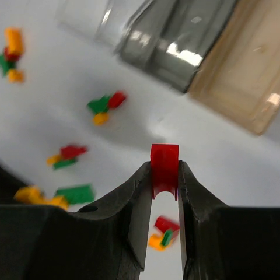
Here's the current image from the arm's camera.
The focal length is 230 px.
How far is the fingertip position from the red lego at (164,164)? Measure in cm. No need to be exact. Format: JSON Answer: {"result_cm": 2}
